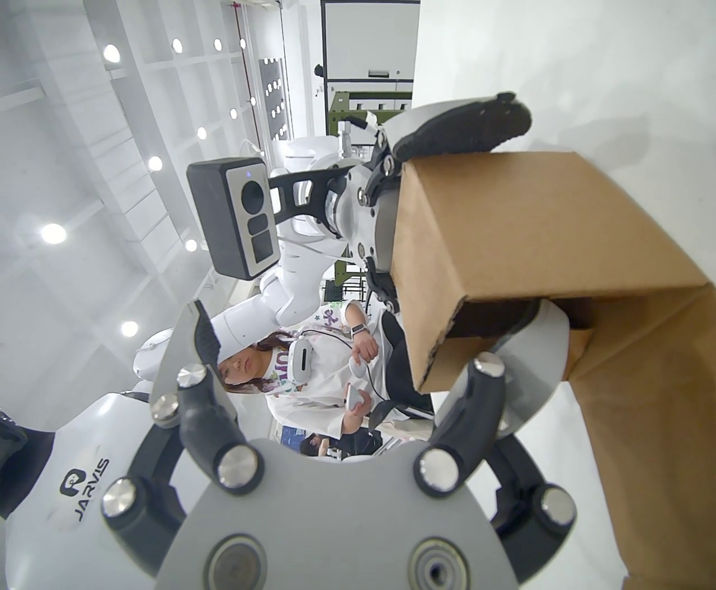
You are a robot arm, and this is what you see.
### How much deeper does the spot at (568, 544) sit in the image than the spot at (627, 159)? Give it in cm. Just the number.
2.5

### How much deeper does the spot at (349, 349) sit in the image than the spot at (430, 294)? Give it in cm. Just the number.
84.3

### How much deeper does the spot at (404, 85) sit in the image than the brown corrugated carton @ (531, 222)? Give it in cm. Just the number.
116.1

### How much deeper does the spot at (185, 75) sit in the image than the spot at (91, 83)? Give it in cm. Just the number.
107.5

